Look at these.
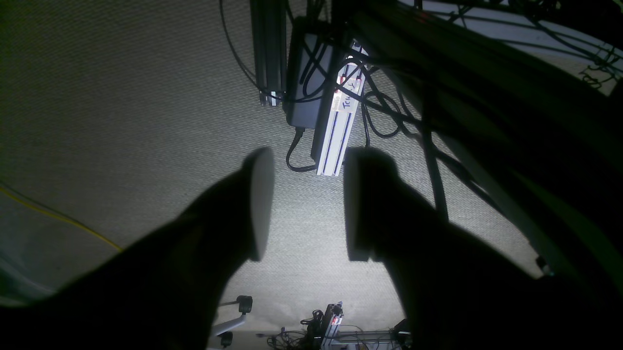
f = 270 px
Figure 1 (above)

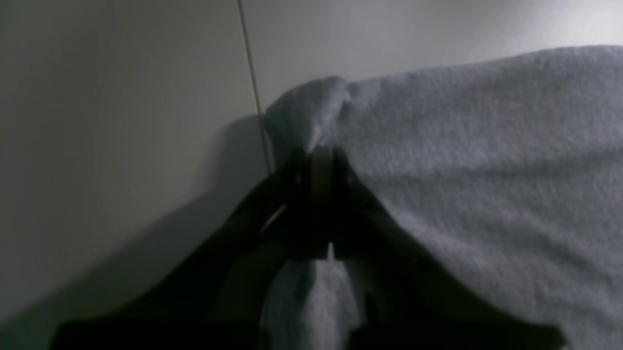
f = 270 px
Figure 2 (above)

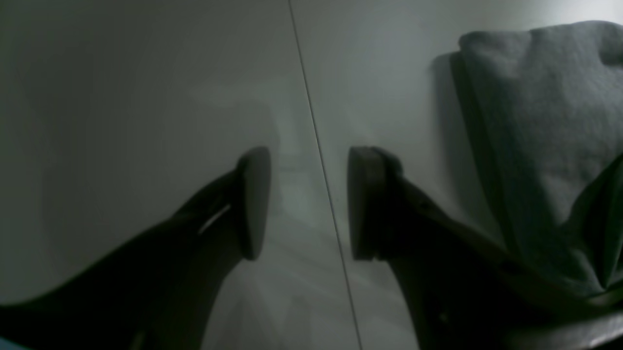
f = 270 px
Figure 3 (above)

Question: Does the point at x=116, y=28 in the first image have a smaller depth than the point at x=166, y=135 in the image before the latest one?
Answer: no

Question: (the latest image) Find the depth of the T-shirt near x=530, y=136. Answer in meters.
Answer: 0.176

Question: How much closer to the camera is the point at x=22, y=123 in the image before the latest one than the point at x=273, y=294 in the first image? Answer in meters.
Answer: 1.166

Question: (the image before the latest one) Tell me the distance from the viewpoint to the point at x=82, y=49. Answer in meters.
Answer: 0.107

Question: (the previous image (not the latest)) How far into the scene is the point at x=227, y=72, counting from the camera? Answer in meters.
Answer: 0.115

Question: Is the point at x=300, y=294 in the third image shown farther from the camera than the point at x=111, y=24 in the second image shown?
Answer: yes

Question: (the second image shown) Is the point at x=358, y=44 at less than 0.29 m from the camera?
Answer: yes

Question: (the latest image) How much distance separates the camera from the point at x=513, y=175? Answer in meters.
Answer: 0.179

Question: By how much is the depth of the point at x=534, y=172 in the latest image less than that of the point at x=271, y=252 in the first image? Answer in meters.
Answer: 0.885

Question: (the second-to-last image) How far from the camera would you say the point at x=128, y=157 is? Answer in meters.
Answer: 0.109

